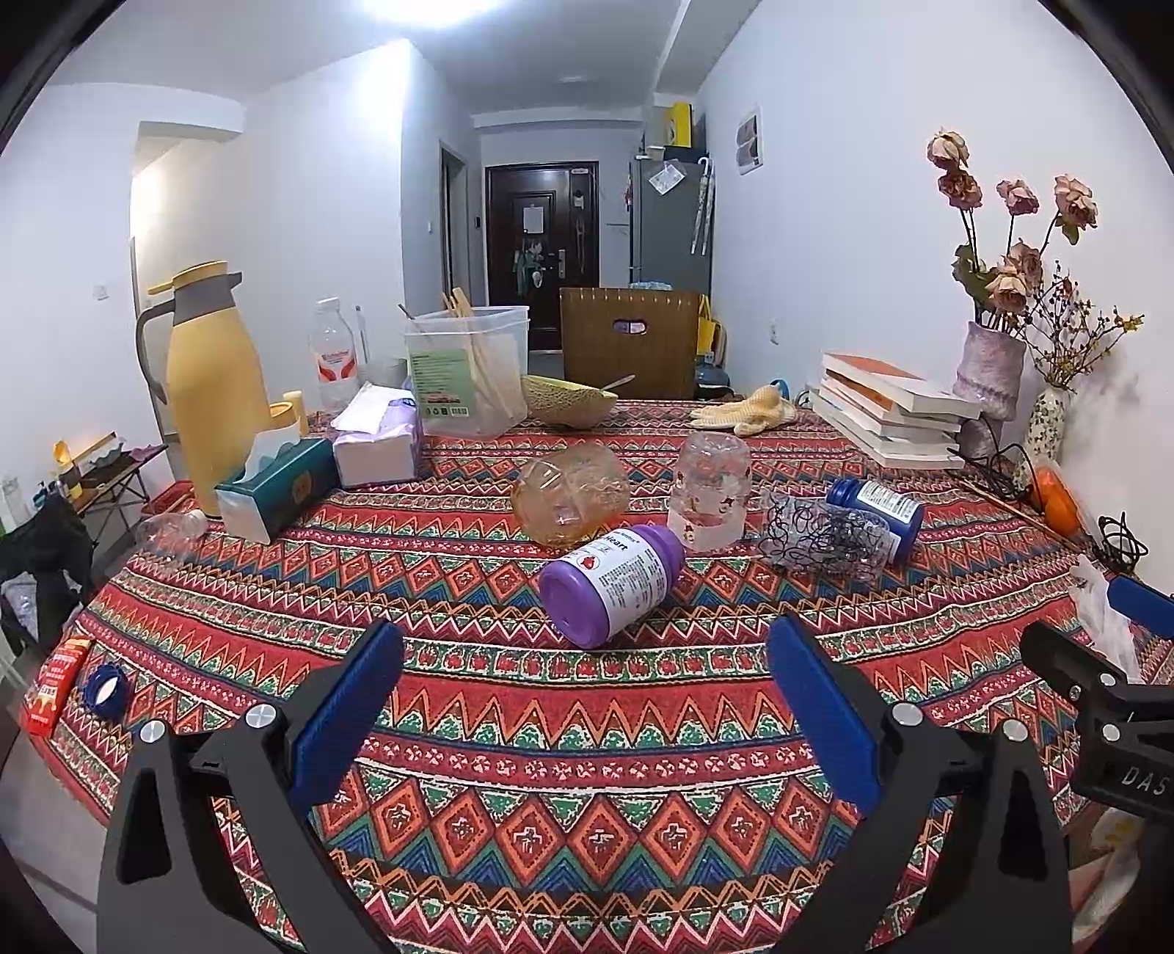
1. To place the yellow jug at the blue bottle near (x=877, y=507), which direction across the image would it travel, left or right?
right
2. relative to the purple bottle near (x=613, y=584), is the yellow jug left or right in the picture?
left
3. Is the width of the purple bottle near (x=613, y=584) over 0.15 m? (Y/N)
N
4. As seen in the frame, should the purple bottle near (x=613, y=584) be carried up or down to reach the yellow jug?
up
